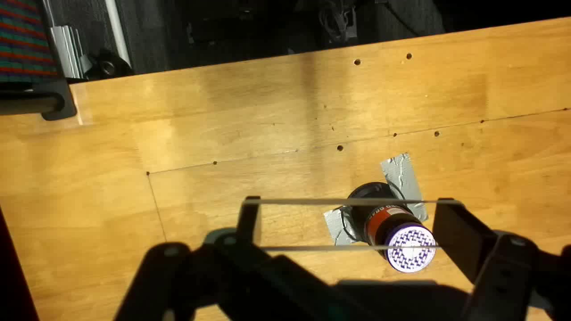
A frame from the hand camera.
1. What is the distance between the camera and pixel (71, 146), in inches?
19.1 inches
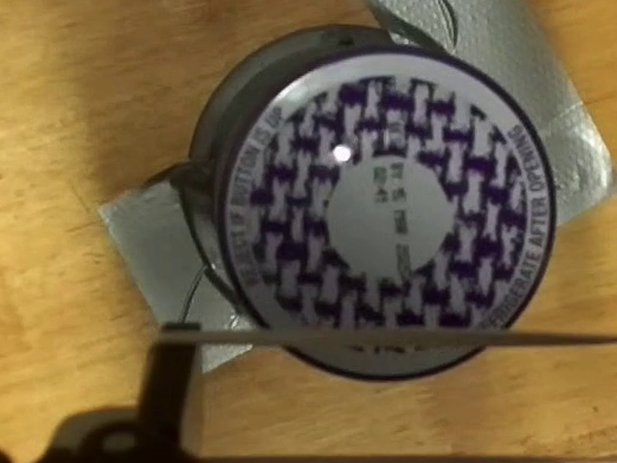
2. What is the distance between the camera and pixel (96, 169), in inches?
11.6 inches
